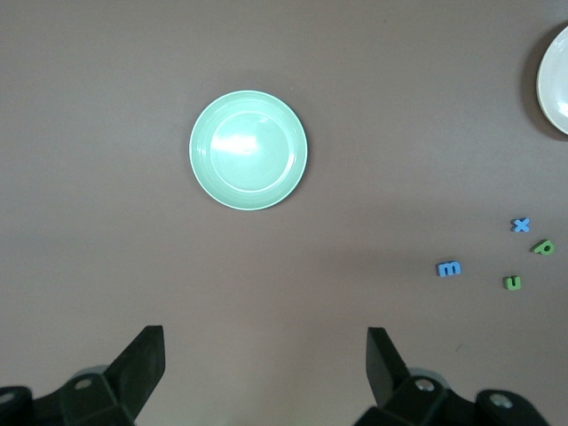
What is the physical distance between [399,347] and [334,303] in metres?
0.15

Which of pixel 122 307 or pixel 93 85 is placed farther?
pixel 122 307

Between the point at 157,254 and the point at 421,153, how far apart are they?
50.6 cm

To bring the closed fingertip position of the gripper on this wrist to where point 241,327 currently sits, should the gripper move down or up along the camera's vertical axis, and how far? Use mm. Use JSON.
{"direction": "down", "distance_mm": 146}

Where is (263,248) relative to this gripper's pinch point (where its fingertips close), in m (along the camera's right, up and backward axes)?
(-0.033, 0.004, -0.463)

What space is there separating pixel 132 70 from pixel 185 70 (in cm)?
9.3

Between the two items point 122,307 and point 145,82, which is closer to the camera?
point 145,82

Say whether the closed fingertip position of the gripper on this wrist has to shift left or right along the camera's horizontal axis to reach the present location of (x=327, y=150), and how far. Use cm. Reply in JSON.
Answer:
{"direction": "right", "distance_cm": 8.2}

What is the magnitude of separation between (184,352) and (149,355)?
58.1cm

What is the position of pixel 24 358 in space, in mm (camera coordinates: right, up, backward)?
(-513, -276, -667)

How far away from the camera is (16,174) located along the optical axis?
24.29 inches

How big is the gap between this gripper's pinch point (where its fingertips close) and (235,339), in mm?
525

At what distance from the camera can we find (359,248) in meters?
0.62

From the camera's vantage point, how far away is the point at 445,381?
2.151 ft

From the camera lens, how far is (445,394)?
0.330ft

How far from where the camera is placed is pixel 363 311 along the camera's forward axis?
0.64m

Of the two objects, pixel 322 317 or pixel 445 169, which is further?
pixel 322 317

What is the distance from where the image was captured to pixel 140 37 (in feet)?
1.91

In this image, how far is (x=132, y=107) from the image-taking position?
597mm

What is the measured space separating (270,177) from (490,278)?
0.44m

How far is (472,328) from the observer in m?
0.64

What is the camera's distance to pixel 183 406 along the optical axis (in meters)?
0.68

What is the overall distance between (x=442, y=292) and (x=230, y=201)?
42.1cm

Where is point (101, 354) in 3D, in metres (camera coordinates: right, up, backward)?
(-0.360, -0.268, -0.663)

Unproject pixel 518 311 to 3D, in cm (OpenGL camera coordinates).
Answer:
(43.2, -17.7, -63.5)
